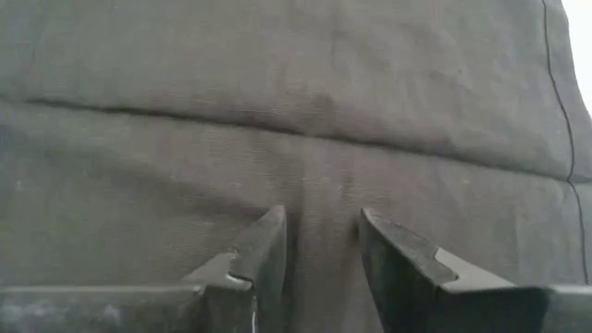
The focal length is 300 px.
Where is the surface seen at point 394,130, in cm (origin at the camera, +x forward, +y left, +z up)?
(12.9, -4.2, 1.6)

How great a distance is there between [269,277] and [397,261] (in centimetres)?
3.2

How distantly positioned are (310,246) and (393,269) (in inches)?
1.50

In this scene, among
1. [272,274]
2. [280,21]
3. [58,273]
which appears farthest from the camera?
[280,21]

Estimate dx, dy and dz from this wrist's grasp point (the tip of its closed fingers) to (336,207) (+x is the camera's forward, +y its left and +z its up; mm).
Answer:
(7, -5, 3)

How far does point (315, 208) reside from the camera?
114mm

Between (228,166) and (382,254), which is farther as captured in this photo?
(228,166)

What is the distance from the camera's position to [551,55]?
0.524 ft

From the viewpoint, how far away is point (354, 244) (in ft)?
0.378

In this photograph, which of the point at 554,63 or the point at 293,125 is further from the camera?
the point at 554,63

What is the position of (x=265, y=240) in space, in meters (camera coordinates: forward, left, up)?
(0.078, 0.008, -0.018)

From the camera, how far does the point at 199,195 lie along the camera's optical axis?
0.111 m

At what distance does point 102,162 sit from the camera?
0.362ft

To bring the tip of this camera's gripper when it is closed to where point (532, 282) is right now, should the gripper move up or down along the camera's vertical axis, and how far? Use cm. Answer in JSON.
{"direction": "down", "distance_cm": 2.7}

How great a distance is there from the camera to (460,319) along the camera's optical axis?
5.4 cm

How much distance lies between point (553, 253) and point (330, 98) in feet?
0.373

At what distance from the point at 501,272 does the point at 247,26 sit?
0.148 m

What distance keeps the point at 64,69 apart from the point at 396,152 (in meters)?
0.139

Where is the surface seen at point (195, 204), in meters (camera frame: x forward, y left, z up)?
(0.111, 0.037, -0.013)

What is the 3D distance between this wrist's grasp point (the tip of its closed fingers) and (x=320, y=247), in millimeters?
11

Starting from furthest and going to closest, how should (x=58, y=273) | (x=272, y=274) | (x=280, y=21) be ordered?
1. (x=280, y=21)
2. (x=58, y=273)
3. (x=272, y=274)

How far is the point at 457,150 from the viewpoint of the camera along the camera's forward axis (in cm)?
13.4

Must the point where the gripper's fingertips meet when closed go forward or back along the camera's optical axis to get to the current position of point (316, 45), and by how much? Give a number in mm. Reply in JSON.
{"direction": "forward", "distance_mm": 28}

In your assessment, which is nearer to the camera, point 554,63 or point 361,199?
point 361,199

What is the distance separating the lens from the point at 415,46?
0.481ft

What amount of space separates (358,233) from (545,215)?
0.087 metres

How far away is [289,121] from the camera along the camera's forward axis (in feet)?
0.406
